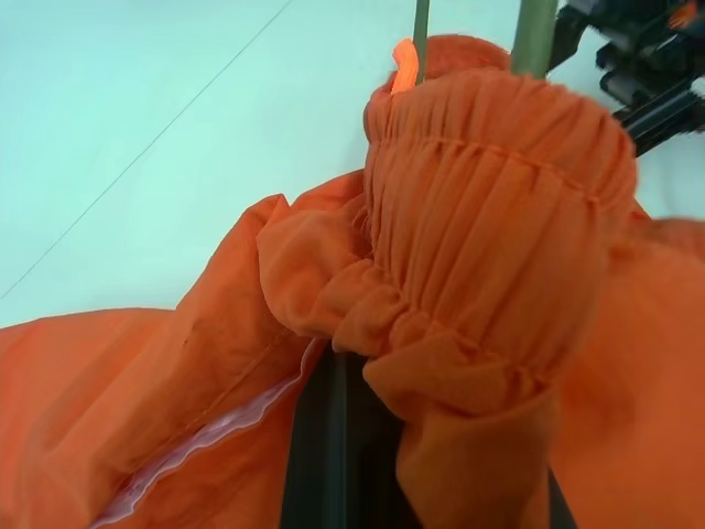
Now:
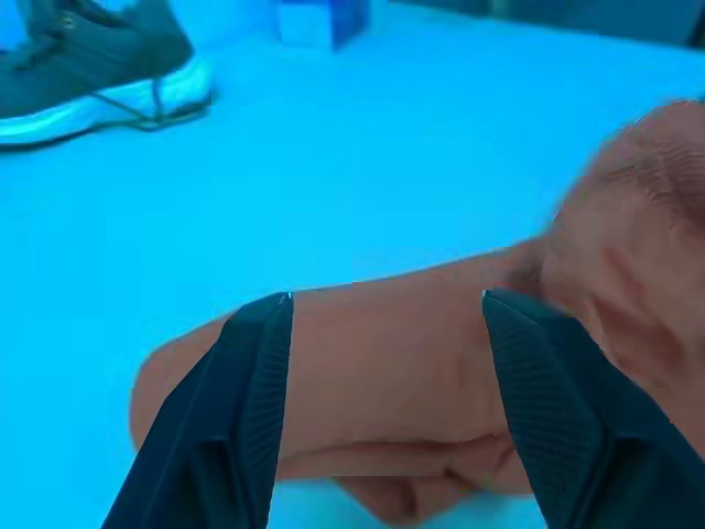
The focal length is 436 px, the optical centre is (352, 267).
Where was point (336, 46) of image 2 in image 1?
out of view
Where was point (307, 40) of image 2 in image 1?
out of view
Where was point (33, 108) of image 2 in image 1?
out of view
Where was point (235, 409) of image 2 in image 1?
on the gripper
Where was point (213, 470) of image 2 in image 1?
on the gripper
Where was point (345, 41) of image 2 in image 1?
out of view
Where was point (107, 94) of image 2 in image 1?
out of view
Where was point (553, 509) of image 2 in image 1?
on the gripper
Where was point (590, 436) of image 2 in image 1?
on the gripper
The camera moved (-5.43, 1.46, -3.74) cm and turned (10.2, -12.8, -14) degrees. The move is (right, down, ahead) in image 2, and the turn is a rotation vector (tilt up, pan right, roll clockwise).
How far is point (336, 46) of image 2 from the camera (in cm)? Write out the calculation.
In image 1: out of view, so can't triangulate
Depth by eye ≈ 58.0 cm
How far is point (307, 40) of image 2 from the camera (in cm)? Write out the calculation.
In image 1: out of view, so can't triangulate
Depth by eye ≈ 57.8 cm
